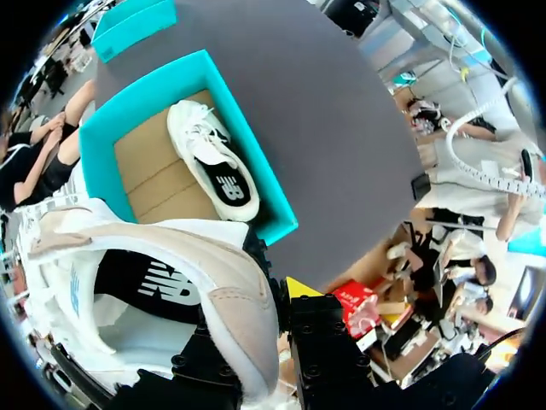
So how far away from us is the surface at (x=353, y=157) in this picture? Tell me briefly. The depth is 17.6 in.
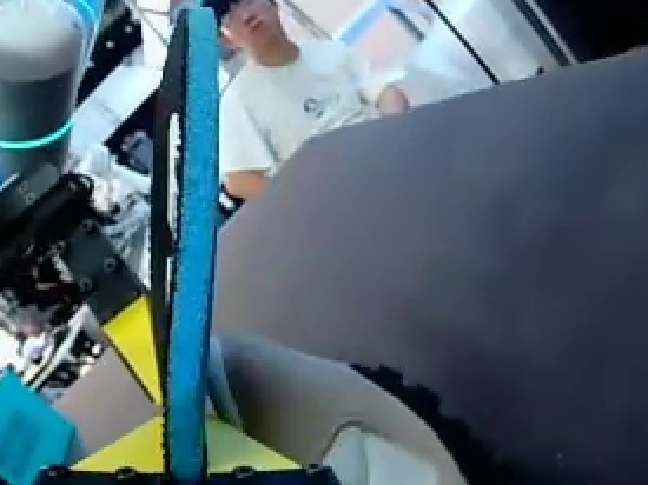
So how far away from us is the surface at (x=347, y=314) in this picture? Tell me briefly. The depth is 14.1 in.
